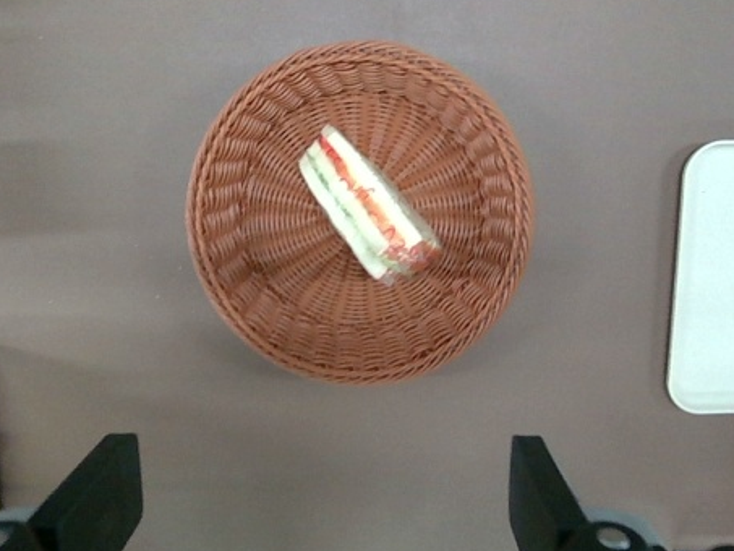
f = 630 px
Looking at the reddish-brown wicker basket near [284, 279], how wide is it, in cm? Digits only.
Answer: 29.2
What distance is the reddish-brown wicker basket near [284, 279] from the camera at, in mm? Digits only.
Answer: 586
